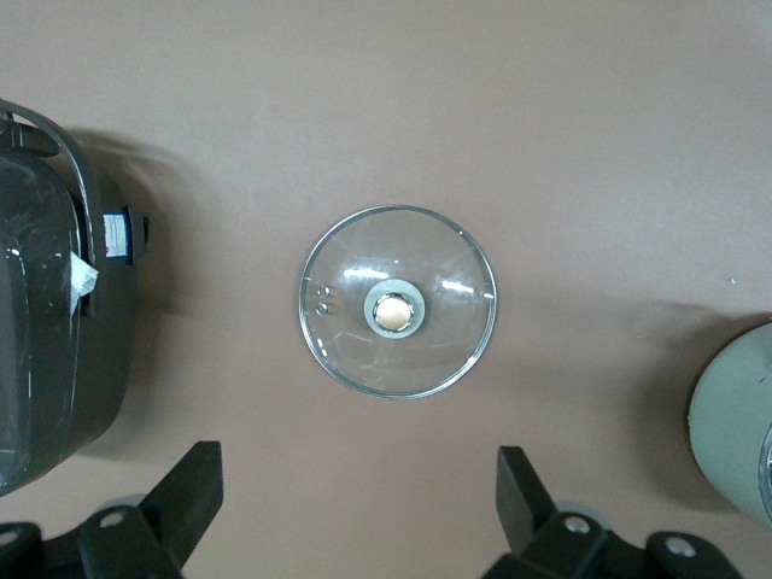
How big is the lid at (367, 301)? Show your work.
Physical size ~ 24.2 cm
Edges: (299, 301), (496, 301)
Apparent size = 496 - 299 = 197 px
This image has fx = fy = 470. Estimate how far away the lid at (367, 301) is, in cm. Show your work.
Distance from the camera = focal length * physical size / apparent size = 470 * 24.2 / 197 = 57.7 cm
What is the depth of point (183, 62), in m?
0.546
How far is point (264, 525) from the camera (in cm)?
62.7
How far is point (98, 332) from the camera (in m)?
0.468
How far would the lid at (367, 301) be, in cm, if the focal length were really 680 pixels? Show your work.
Distance from the camera = focal length * physical size / apparent size = 680 * 24.2 / 197 = 83.5 cm
